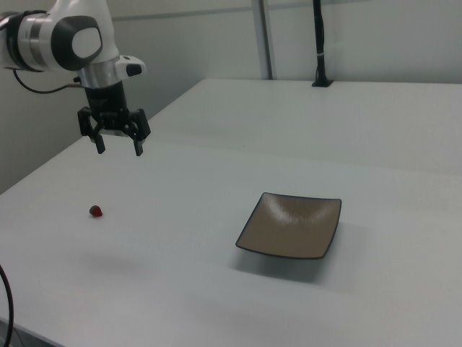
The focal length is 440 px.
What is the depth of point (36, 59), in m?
0.740
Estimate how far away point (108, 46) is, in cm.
82.9
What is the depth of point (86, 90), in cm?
87.3
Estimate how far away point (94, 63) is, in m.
0.823
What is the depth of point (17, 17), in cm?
75.1
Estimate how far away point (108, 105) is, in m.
0.876
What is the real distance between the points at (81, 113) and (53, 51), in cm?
22.4
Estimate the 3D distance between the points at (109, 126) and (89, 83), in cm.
11.5
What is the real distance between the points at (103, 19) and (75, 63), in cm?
11.4
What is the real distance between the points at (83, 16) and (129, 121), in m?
0.245
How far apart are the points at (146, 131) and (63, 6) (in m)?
0.291
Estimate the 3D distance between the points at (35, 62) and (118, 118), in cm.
20.8
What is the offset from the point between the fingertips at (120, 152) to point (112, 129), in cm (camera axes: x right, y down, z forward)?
-0.7, -4.9, -4.4
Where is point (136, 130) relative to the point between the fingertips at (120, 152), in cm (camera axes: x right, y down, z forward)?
4.1, -4.7, -3.4
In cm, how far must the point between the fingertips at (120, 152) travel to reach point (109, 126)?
7.1
